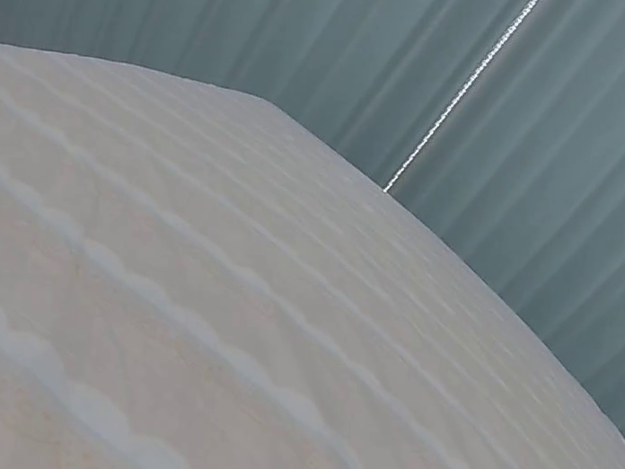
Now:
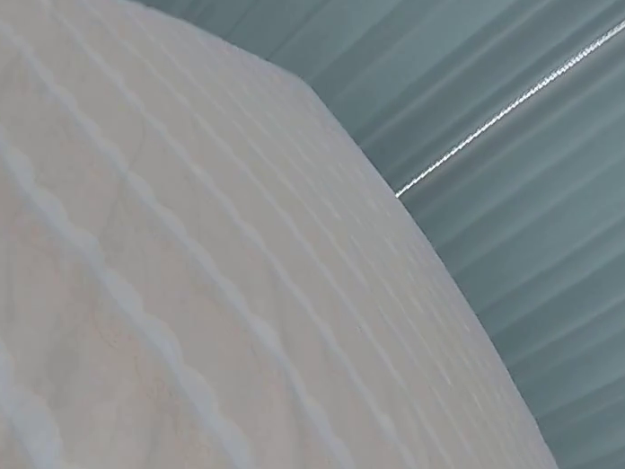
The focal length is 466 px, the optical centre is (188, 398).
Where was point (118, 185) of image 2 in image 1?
[73, 261]
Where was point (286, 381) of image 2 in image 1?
[339, 463]
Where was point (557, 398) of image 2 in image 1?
[600, 360]
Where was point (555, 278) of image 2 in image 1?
[569, 238]
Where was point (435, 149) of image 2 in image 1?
[415, 136]
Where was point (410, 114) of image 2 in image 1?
[381, 106]
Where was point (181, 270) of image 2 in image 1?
[175, 355]
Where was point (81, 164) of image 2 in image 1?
[19, 247]
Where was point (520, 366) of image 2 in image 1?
[555, 336]
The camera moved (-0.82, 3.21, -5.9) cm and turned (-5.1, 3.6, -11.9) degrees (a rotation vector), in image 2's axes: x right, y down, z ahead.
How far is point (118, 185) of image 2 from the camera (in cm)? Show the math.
Same point in image 1: (73, 261)
Lens distortion: too large to triangulate
Depth ~ 24.5 cm
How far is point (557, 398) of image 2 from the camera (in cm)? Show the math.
Same point in image 1: (600, 360)
Lens distortion: too large to triangulate
Depth ~ 114.4 cm
